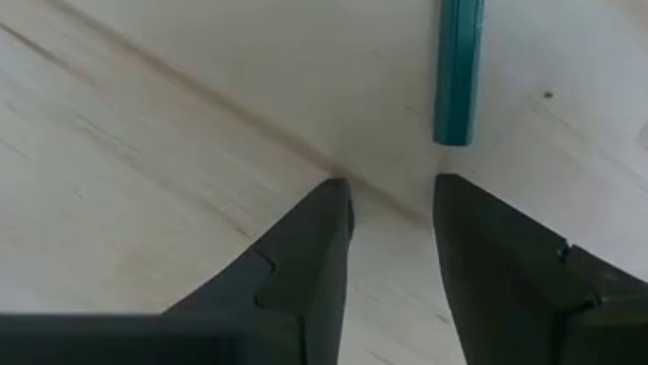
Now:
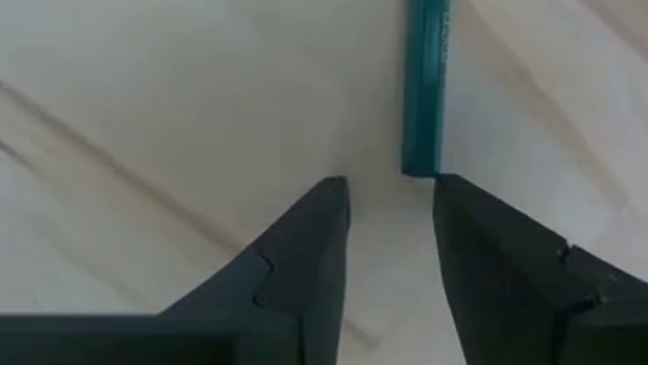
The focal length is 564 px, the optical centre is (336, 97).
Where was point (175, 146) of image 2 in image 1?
[212, 35]
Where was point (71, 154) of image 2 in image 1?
[109, 53]
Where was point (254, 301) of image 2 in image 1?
on the gripper
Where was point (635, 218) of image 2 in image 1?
out of view
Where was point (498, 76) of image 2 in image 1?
out of view
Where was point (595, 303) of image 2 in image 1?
on the gripper
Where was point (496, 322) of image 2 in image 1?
on the gripper
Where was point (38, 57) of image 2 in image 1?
out of view
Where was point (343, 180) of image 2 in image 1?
on the gripper
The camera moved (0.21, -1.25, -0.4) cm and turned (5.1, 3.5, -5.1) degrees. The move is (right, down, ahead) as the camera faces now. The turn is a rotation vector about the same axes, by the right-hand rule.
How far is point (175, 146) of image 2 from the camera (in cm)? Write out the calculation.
Match in image 1: (212, 35)
Lens distortion: small
With the camera's turn undone = (212, 35) rotated by (-5.1, -3.5, 5.1) degrees = (180, 72)
Shift in y = 72 - 146 = -74 px
Pixels from centre = 72 - 97 = -25 px
Depth = (focal length * move down - pixels from centre * move ahead) / shift = (564 * (-1.25) - (-25) * (-0.4)) / (-74) = (-705 - 10) / (-74) = -715 / (-74) = 9.7 cm
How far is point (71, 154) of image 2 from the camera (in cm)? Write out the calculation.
Match in image 1: (109, 53)
Lens distortion: small
With the camera's turn undone = (109, 53) rotated by (-5.1, -3.5, 5.1) degrees = (72, 81)
Shift in y = 81 - 154 = -73 px
Pixels from centre = 81 - 97 = -16 px
Depth = (focal length * move down - pixels from centre * move ahead) / shift = (564 * (-1.25) - (-16) * (-0.4)) / (-73) = (-705 - 6.4) / (-73) = -711.4 / (-73) = 9.7 cm
